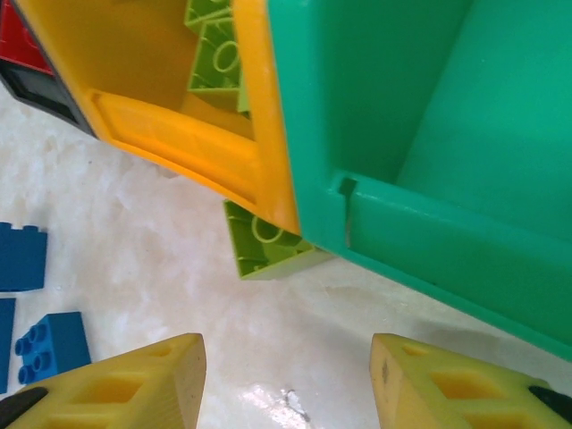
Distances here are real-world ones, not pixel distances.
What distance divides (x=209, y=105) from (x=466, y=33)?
0.110 m

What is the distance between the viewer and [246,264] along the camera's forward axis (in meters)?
0.126

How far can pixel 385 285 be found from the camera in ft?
0.398

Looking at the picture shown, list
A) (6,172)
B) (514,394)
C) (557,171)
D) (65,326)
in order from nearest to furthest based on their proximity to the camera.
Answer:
(514,394) → (557,171) → (65,326) → (6,172)

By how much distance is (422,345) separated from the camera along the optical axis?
81 mm

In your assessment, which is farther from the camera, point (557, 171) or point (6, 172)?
point (6, 172)

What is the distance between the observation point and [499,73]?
0.108m

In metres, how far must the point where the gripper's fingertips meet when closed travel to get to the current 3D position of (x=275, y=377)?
0.052

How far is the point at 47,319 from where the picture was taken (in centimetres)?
19.3

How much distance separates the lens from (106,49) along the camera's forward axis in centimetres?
14.4

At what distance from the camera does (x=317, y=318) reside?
13.2 cm

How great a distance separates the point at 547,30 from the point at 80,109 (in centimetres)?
17.5

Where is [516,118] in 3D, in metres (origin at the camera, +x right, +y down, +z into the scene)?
(0.069, -0.030, 0.104)

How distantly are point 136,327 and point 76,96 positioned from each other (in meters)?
0.115

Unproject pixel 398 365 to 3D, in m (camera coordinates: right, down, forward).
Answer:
(0.023, 0.031, 0.072)

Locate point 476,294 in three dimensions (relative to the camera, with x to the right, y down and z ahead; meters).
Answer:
(0.041, 0.016, 0.074)

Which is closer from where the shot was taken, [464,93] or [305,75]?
[305,75]

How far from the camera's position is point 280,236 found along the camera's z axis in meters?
0.120

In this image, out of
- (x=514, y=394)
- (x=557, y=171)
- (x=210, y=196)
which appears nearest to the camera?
(x=514, y=394)

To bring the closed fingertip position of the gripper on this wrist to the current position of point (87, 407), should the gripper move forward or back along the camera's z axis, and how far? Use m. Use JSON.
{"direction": "back", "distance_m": 0.035}

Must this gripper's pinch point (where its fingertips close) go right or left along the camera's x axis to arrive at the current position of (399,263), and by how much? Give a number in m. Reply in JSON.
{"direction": "right", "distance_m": 0.026}

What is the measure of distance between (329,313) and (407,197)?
0.070m

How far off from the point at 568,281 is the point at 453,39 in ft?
0.282

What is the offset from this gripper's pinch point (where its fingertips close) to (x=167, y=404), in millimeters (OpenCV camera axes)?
(-23, 0, -27)

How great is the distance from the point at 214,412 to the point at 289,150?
12.5 centimetres

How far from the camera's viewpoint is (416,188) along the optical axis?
4.60 inches

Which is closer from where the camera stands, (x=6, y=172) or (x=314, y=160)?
(x=314, y=160)
